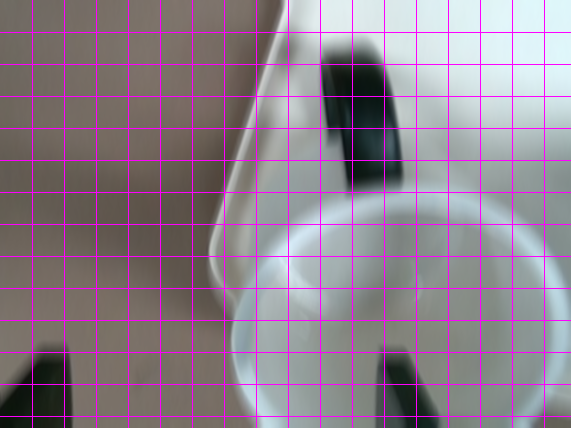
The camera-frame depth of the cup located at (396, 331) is 24.6 centimeters.
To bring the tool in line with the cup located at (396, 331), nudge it right.
